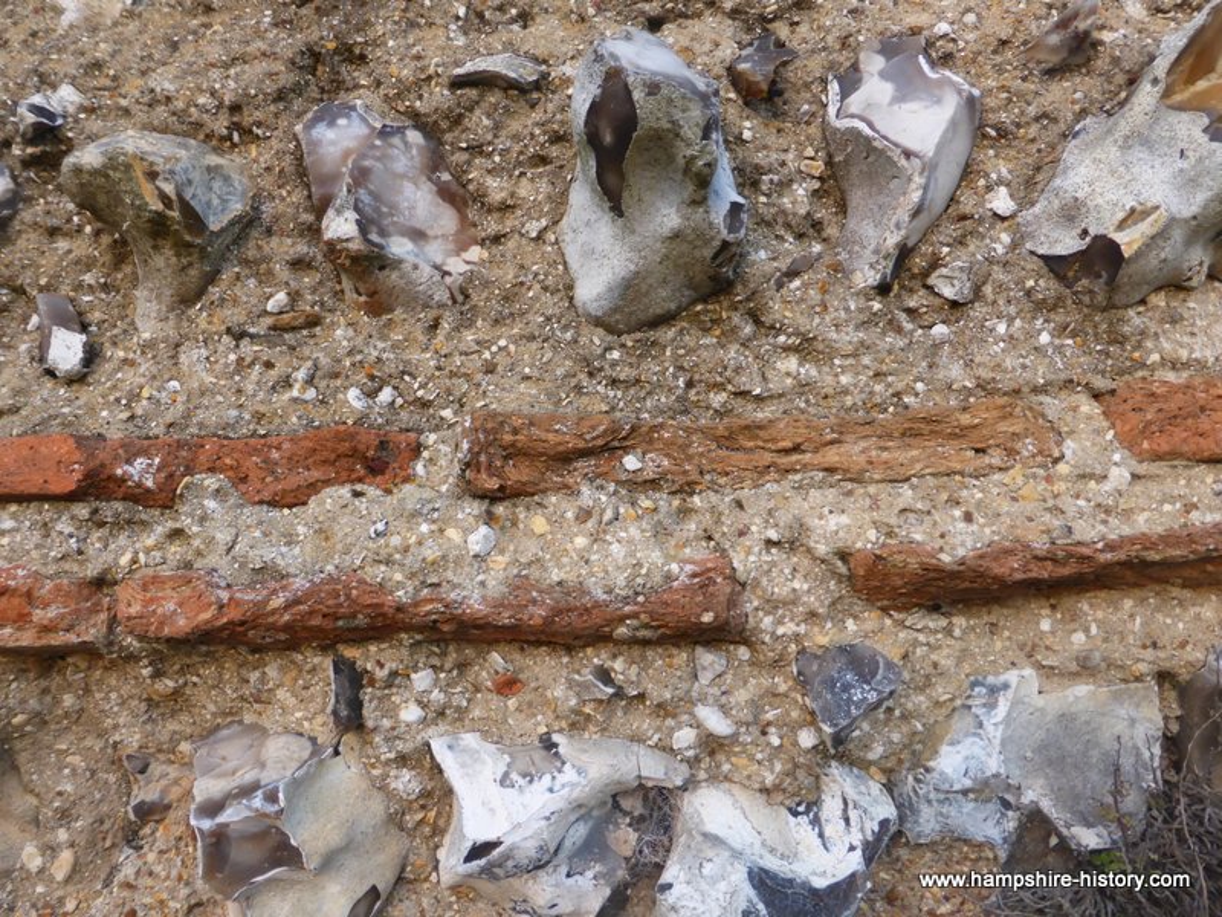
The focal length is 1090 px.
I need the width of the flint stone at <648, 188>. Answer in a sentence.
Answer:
Side to side, the width of the flint stone at <648, 188> is about 10cm.
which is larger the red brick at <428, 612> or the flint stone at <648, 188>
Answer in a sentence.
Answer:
Looking at the red brick at <428, 612> and the flint stone at <648, 188>, the one that is larger in reality is the red brick.
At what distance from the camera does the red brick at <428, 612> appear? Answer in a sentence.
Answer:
In this image, the depth of the red brick at <428, 612> is roughly 64cm.
